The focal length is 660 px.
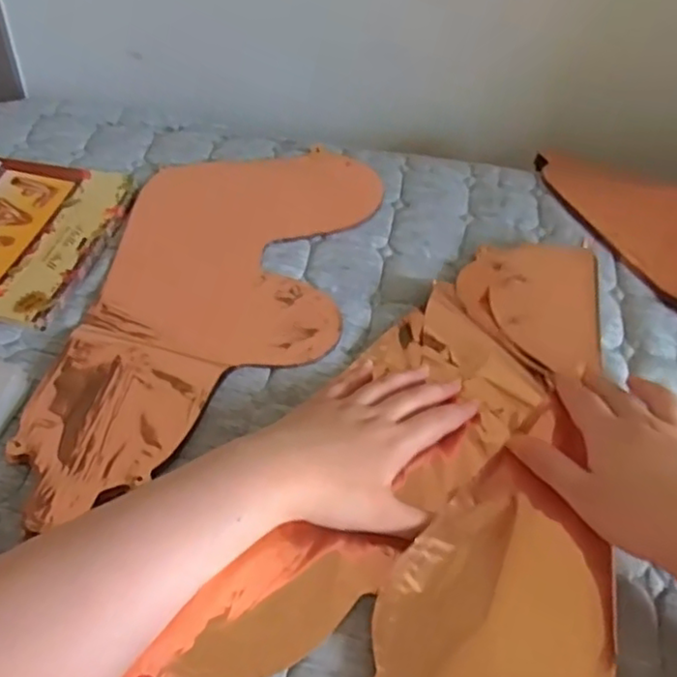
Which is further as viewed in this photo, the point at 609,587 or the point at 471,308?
the point at 471,308

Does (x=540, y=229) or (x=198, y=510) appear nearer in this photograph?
(x=198, y=510)

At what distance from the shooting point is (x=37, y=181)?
0.614m

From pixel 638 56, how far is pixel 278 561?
2.489ft

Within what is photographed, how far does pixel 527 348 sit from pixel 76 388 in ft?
1.108

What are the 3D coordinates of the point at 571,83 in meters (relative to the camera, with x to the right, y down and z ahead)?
(0.280, -0.311, 0.887)

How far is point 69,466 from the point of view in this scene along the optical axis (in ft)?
1.339

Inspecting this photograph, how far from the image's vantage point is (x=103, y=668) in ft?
1.028

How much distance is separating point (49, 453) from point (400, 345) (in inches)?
10.54

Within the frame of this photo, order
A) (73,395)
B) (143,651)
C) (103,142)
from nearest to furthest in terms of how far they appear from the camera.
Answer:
(143,651) < (73,395) < (103,142)

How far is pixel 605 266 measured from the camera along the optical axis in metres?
0.604

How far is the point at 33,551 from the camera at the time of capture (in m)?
0.323

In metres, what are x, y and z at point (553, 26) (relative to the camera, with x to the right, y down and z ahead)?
(0.251, -0.370, 0.862)

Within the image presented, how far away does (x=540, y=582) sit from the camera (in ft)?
1.271

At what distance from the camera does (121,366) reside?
1.551 ft

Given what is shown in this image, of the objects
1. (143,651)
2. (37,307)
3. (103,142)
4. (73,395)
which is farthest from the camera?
(103,142)

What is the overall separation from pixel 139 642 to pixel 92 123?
57.6 centimetres

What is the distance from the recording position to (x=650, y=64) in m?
0.855

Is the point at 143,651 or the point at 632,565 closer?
the point at 143,651

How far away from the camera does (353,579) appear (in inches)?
15.29

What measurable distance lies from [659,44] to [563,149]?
0.147m

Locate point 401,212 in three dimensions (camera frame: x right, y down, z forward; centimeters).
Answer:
(5.4, -11.3, 63.1)

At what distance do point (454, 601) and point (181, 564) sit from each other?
154mm
